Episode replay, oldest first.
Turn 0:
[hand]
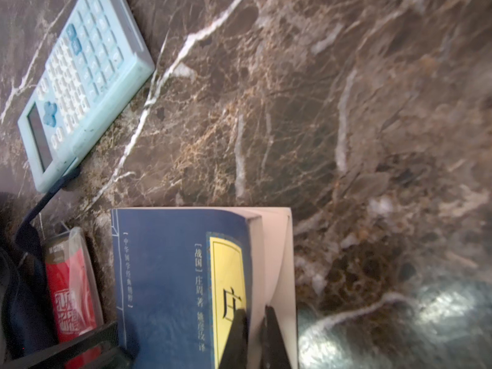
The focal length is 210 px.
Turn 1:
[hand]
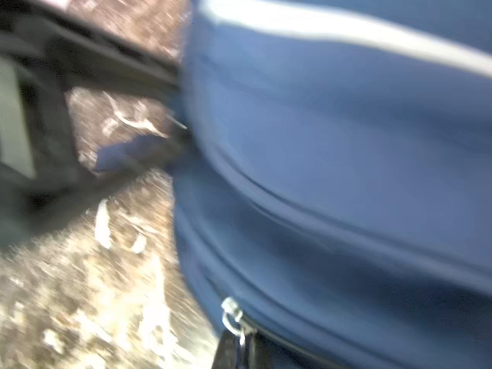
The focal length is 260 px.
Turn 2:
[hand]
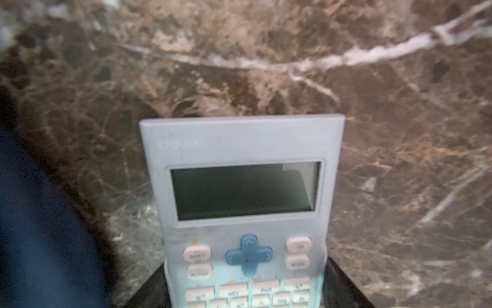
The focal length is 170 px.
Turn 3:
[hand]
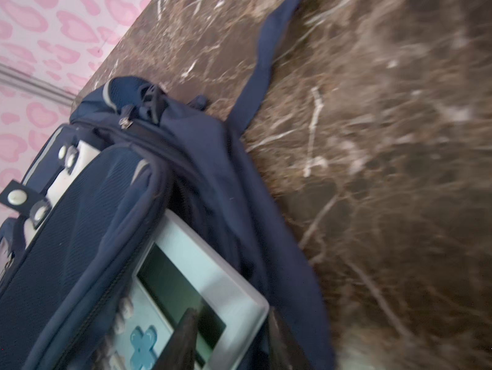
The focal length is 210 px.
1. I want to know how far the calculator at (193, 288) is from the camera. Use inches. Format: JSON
{"estimate_in": 3.9}
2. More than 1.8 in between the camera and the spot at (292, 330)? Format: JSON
{"estimate": true}
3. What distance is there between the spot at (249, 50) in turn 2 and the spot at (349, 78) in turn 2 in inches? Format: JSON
{"estimate_in": 1.8}
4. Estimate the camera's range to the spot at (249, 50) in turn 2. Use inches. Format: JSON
{"estimate_in": 2.8}
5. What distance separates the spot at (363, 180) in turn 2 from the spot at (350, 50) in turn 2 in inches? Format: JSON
{"estimate_in": 2.4}
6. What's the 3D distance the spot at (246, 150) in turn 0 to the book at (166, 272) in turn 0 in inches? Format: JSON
{"estimate_in": 3.2}
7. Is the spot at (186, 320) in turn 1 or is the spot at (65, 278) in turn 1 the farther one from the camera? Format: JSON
{"estimate": "spot at (65, 278) in turn 1"}
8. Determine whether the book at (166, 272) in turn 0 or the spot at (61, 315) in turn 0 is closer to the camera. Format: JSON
{"estimate": "book at (166, 272) in turn 0"}
